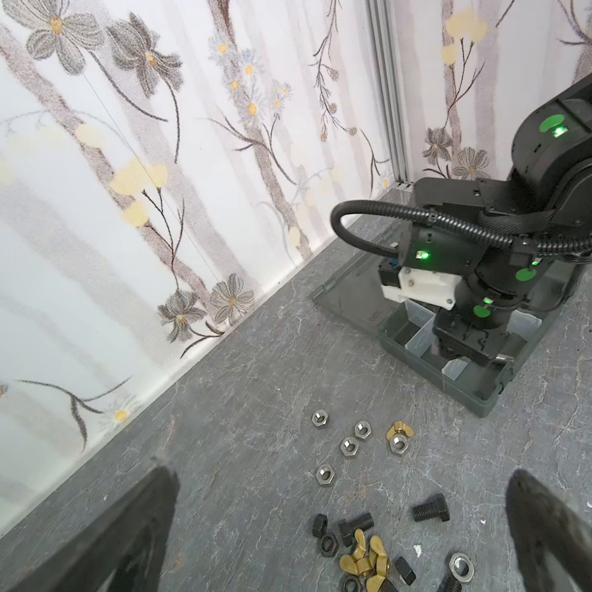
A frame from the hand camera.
**Question:** If I want the fingers aimed exactly at the black screw at column 433, row 508, how do I shift them without going forward, in centimeters? Tell me briefly.
**Answer:** 11 cm right and 29 cm down, then it's aligned.

**Question:** What is the depth gap between the gripper fingertips and the black screw at column 433, row 508, along the approach direction only, in centimeters? Tell me briefly.
**Answer:** About 17 cm along the axis.

